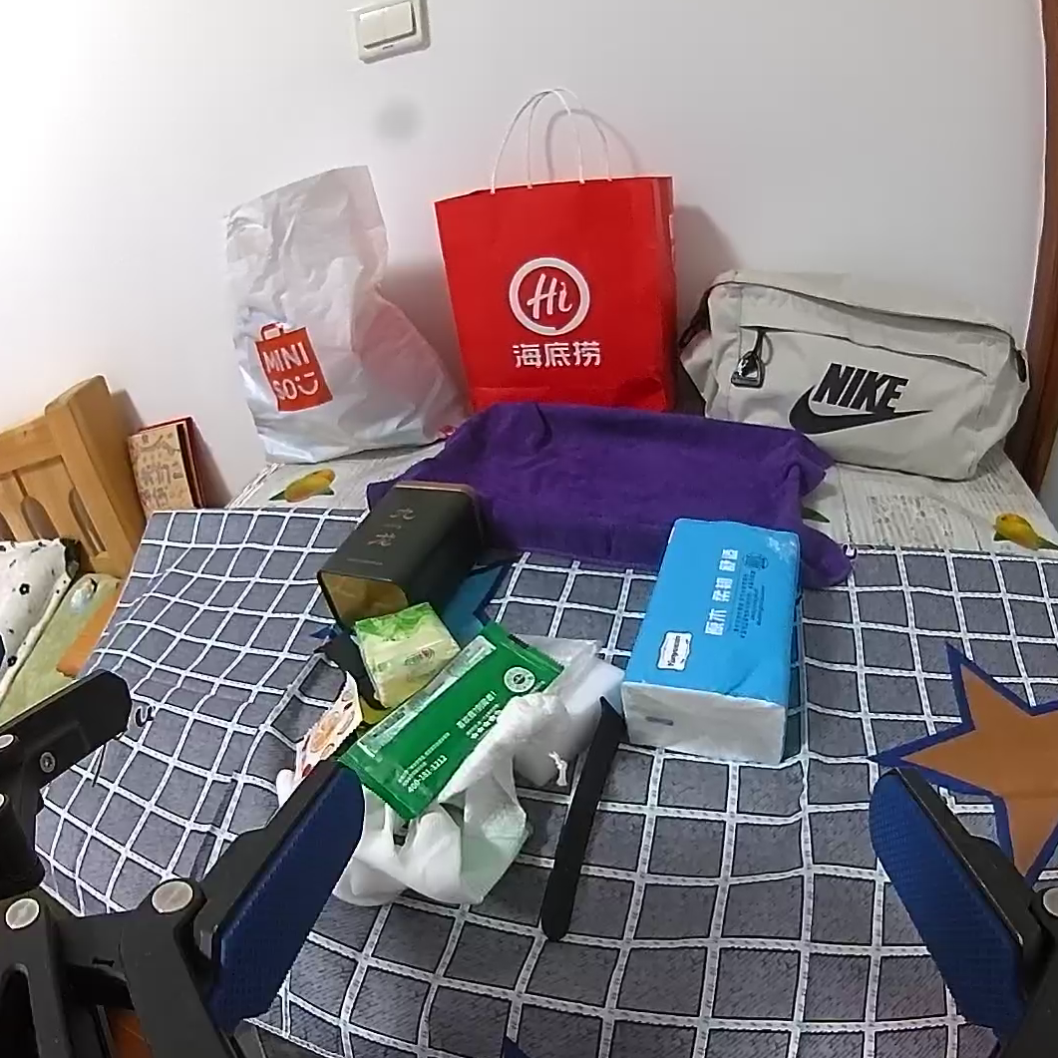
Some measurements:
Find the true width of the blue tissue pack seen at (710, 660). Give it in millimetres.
about 86 mm
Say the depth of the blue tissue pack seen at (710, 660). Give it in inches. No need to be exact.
about 13 in
